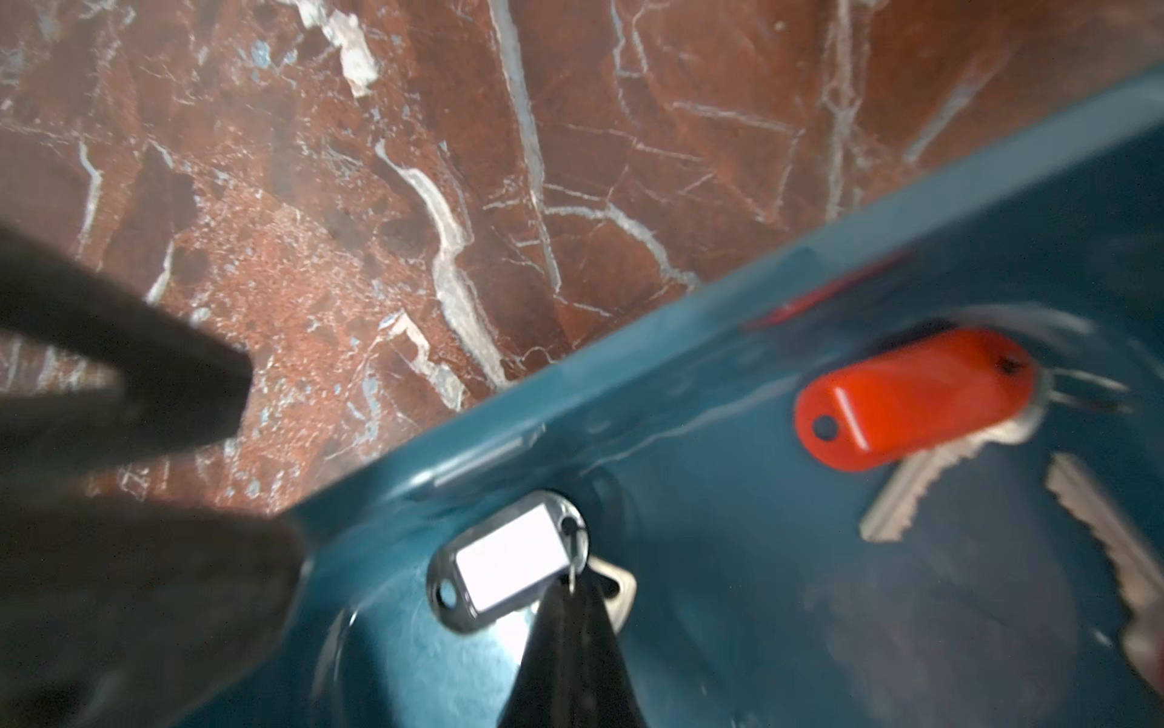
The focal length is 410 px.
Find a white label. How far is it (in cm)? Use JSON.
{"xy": [519, 554], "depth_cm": 9.8}
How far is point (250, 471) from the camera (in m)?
0.13
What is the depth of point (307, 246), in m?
0.14
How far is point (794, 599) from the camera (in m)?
0.10
